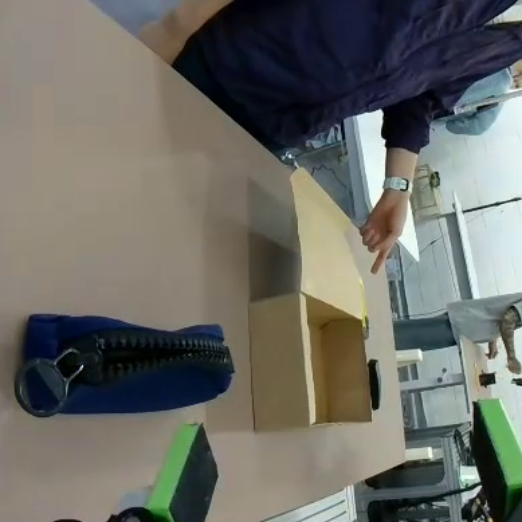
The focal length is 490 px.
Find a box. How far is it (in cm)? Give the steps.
Position in the image: (298, 330)
Endpoints: (294, 174), (313, 425)
Span in pixels = sqrt((313 - 294)^2 + (425 - 174)^2) = 252 px
Actual span ≈ 36.3 cm
Distance = focal length * actual span / span in pixels = 490 * 36.3 / 252 = 70.6 cm
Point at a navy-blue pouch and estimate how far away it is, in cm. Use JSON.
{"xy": [86, 364], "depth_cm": 31.9}
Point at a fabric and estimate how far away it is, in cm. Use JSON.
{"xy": [330, 38], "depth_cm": 66.5}
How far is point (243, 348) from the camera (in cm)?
65.2
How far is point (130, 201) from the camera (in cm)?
49.4
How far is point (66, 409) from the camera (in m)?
0.359
